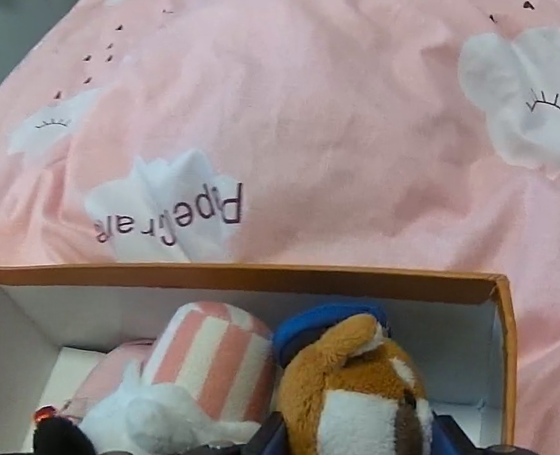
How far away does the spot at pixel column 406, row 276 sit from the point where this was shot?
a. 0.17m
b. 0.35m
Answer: a. 0.17m
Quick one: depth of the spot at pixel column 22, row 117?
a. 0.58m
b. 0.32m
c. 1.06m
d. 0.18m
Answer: a. 0.58m
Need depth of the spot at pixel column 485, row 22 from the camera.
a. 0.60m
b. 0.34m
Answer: b. 0.34m
